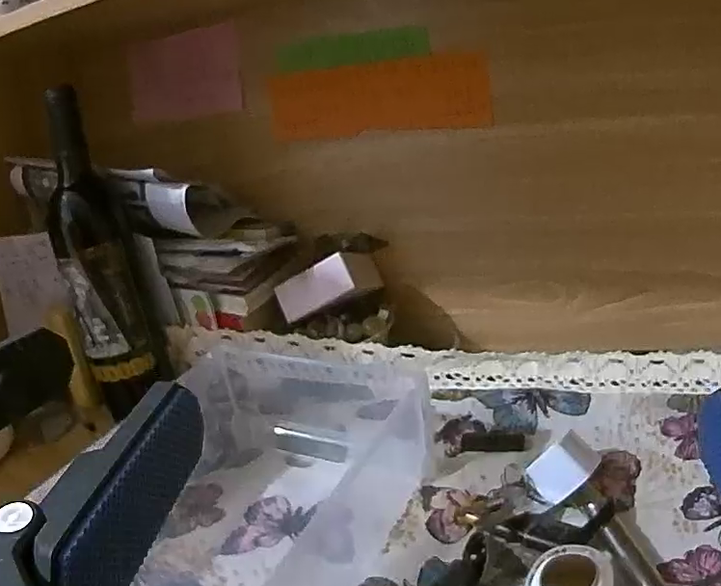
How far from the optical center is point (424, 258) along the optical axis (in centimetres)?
54.0

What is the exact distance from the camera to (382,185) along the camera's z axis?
1.736 feet

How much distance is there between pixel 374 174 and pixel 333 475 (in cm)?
26.7

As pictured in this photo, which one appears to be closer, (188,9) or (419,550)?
(419,550)

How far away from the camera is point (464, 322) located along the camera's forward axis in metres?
0.548

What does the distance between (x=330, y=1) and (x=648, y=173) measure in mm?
311

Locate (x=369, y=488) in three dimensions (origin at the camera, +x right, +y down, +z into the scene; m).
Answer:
(0.003, 0.102, 0.302)

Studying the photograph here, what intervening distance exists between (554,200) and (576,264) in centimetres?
5.9

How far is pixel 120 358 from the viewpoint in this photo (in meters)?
0.468

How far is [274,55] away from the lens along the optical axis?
1.700 feet

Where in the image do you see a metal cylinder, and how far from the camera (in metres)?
(643, 565), 0.255 metres

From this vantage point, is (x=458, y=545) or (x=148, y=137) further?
(x=148, y=137)

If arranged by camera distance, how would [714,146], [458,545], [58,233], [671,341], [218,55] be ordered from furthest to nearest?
[218,55] → [671,341] → [58,233] → [714,146] → [458,545]

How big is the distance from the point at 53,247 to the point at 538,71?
1.381ft

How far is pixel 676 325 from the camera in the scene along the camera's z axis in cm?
47.2

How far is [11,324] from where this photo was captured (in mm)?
531

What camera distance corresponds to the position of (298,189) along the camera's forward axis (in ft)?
1.846

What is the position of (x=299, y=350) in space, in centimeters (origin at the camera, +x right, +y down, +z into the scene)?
(-5.1, 4.7, 48.8)
